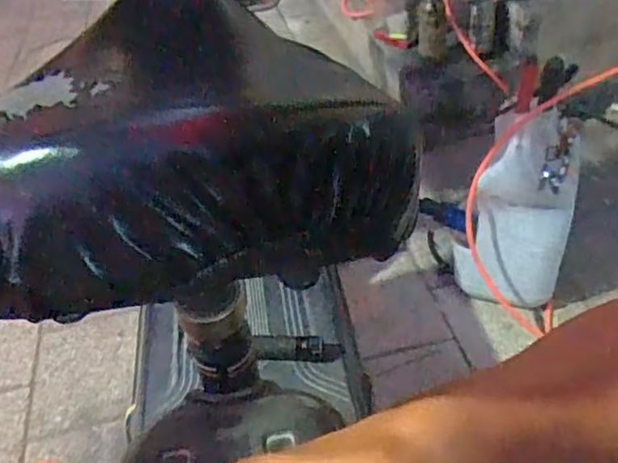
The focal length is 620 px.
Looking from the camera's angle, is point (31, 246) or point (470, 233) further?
point (470, 233)

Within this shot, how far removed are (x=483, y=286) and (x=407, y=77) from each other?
592mm

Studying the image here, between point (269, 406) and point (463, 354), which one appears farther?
point (463, 354)

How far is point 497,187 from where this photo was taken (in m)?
0.935

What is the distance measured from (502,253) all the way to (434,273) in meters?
0.161

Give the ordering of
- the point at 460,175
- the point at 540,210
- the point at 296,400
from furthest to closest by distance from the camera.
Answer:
1. the point at 460,175
2. the point at 540,210
3. the point at 296,400

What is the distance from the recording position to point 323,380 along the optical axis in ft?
2.068

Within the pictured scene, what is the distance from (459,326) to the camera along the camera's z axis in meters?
1.059

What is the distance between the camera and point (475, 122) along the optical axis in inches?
57.05

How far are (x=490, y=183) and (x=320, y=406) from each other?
1.966 feet

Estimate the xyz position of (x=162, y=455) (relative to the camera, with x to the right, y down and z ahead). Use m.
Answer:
(-0.092, 0.140, 0.386)

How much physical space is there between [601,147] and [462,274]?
0.588m

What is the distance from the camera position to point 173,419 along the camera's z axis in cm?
41.7

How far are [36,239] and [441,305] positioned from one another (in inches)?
37.39

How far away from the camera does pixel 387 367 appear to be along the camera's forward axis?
99.2cm

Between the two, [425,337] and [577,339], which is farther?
[425,337]

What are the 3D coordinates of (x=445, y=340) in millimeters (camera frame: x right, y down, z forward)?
(229, 183, 1037)

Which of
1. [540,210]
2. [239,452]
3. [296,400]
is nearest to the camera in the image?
[239,452]

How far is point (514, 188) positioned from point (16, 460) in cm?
87.0

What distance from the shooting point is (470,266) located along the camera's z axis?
106.2 cm

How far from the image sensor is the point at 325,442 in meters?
0.247

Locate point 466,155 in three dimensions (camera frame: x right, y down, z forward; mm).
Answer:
(373, -179, 1462)

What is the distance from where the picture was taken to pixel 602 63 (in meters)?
1.684
